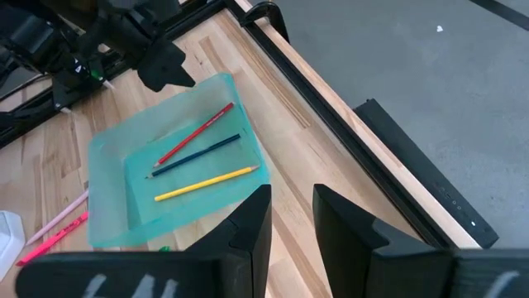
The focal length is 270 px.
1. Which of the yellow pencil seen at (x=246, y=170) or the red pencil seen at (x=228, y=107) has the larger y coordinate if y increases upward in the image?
the red pencil
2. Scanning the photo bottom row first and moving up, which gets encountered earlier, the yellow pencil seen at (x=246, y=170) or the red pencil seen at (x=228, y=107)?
the yellow pencil
